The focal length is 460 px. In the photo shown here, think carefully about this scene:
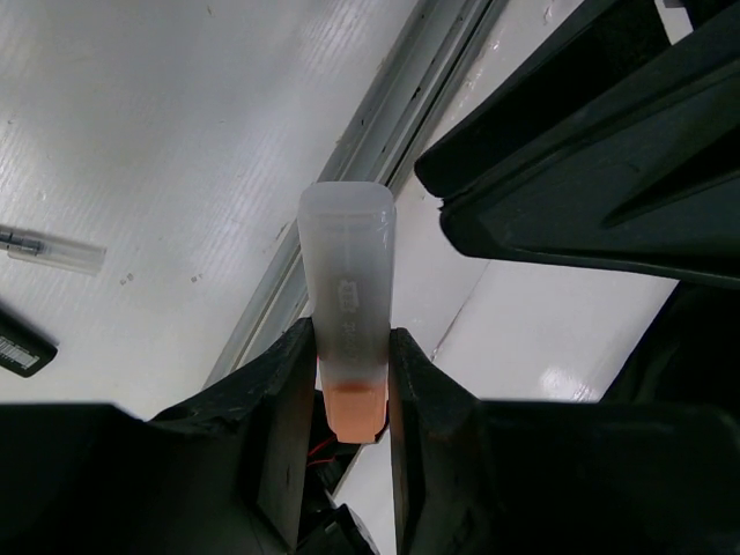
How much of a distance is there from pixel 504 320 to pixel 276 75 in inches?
14.18

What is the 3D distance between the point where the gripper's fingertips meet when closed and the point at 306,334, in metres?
0.023

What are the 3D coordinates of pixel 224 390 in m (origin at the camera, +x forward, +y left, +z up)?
(0.088, 0.028, -0.021)

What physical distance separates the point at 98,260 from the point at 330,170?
16.0 cm

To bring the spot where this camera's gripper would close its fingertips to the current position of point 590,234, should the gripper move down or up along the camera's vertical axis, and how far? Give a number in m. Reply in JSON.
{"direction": "up", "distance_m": 0.027}

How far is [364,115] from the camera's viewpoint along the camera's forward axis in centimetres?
32.2

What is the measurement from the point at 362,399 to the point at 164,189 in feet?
0.631

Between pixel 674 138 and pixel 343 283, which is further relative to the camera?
pixel 343 283

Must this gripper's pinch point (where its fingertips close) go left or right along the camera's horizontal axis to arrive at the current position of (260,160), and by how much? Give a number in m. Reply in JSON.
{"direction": "left", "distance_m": 0.065}

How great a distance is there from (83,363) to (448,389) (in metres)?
0.282

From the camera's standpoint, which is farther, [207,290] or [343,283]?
[207,290]

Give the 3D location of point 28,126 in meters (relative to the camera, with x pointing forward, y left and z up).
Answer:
(0.225, 0.172, 0.078)

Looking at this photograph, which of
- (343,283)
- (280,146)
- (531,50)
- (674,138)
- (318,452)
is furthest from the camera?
(318,452)

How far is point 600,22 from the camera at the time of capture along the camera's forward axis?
4.78 inches

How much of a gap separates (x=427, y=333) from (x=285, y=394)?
367 millimetres

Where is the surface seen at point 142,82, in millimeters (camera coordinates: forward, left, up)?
(243, 123, 108)

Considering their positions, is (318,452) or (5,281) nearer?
(5,281)

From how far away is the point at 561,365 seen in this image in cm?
64.0

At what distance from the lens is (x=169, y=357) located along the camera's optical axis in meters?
0.318

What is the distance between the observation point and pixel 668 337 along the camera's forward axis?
815 millimetres

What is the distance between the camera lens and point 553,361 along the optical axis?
2.028 ft

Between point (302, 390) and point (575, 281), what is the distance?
52.5 cm

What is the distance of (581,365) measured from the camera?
0.673 meters

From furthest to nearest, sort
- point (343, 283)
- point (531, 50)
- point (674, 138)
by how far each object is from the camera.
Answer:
point (531, 50) → point (343, 283) → point (674, 138)

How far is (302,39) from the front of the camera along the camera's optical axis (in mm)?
278

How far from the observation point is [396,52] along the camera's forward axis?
1.035 feet

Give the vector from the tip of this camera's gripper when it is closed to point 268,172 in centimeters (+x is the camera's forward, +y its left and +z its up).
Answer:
(15.3, 6.1, 8.9)
